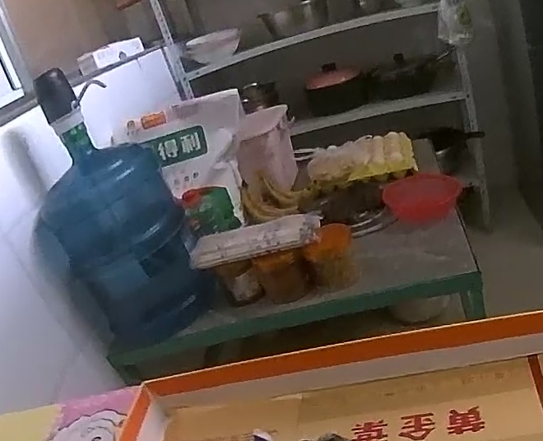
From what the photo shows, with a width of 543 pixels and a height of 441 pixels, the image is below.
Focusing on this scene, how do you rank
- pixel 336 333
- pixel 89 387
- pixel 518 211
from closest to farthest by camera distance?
1. pixel 89 387
2. pixel 336 333
3. pixel 518 211

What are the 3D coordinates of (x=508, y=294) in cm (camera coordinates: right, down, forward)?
(78.1, 21.9, 153.5)

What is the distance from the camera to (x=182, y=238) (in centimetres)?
104.5

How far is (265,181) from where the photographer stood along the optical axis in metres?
1.413

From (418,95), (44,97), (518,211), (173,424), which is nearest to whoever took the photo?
(173,424)

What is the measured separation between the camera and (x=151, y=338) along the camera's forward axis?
106.0cm

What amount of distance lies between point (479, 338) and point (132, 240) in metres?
0.815

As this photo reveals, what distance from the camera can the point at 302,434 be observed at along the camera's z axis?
281 millimetres

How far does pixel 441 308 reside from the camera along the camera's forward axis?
150.4cm

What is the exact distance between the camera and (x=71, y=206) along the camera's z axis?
95.6 centimetres

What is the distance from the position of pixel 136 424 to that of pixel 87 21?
1.876 meters

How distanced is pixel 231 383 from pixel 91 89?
1207 millimetres

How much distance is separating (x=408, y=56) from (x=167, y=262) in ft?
4.676

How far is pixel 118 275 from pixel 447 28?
4.319 feet

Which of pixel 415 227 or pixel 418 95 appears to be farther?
pixel 418 95

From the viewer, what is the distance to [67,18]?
167.4cm

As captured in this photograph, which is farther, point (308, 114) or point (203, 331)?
point (308, 114)

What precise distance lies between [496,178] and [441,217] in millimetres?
1233

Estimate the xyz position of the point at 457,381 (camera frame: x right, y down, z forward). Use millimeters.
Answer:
(110, 93, 274)

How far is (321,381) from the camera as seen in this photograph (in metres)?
0.305

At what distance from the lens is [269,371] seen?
0.314m

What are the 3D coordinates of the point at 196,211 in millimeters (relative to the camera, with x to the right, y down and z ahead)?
(-177, -27, 1196)

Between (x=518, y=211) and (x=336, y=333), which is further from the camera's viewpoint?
(x=518, y=211)
